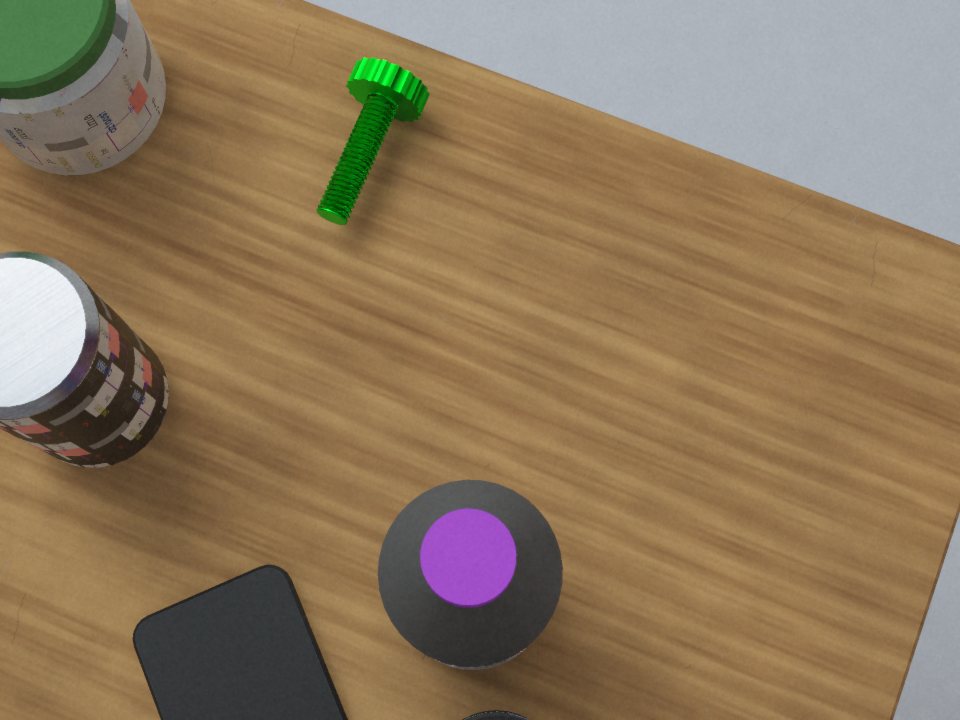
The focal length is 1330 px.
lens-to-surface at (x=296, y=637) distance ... 58.3 centimetres
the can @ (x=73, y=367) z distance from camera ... 49.5 centimetres
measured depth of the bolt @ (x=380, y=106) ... 62.3 centimetres
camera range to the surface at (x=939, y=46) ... 148.5 centimetres
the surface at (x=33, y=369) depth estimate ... 49.5 centimetres
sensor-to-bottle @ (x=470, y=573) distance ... 41.3 centimetres
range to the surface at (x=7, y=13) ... 55.8 centimetres
